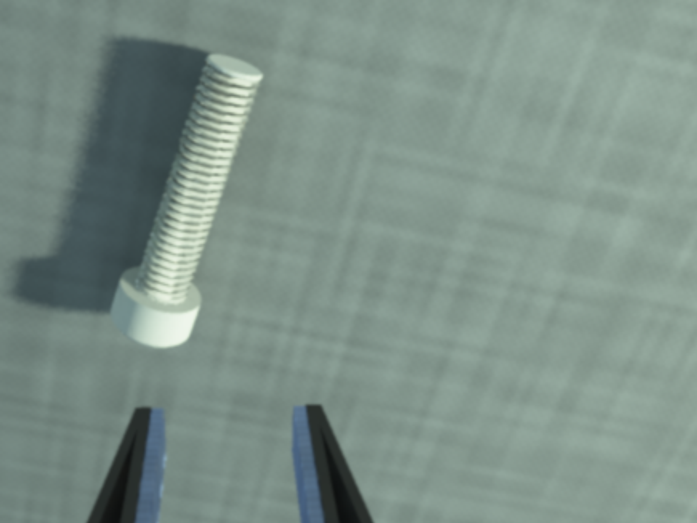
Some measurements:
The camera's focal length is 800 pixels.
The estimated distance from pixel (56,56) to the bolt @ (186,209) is 1.6 inches.
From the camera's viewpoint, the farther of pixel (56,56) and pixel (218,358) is pixel (218,358).
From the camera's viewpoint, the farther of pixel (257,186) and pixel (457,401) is pixel (457,401).
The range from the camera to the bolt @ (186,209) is 6.4 inches.
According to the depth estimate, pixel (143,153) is 6.7 inches from the camera.
